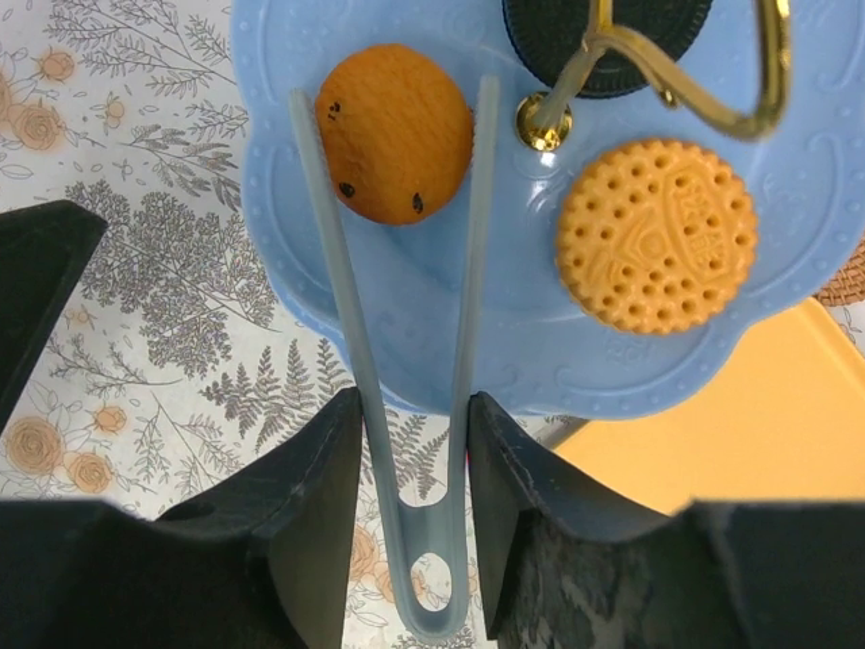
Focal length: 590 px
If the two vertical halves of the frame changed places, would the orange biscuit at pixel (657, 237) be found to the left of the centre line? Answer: yes
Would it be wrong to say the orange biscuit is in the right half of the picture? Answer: no
